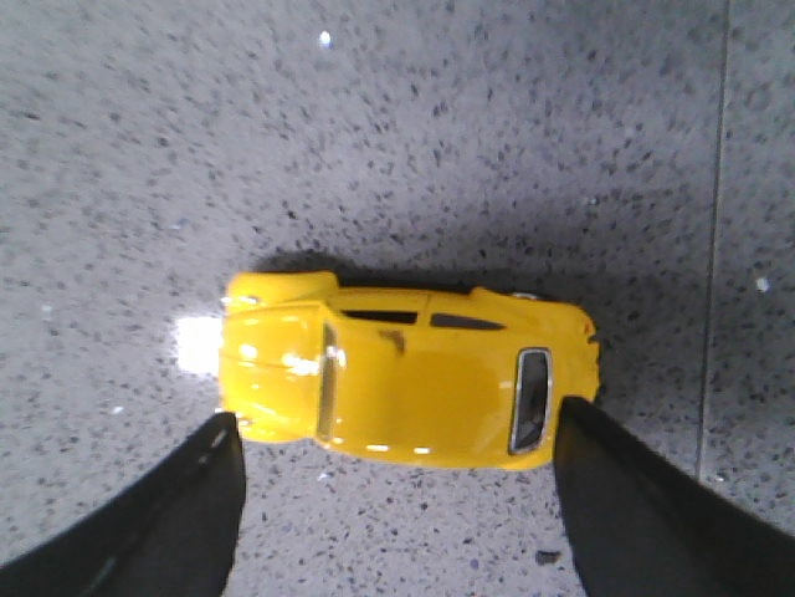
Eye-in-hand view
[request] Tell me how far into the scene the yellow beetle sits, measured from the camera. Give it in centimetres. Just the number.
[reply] 14.6
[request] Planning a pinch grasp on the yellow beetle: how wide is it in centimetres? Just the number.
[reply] 4.3
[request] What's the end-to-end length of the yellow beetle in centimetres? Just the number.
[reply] 10.1
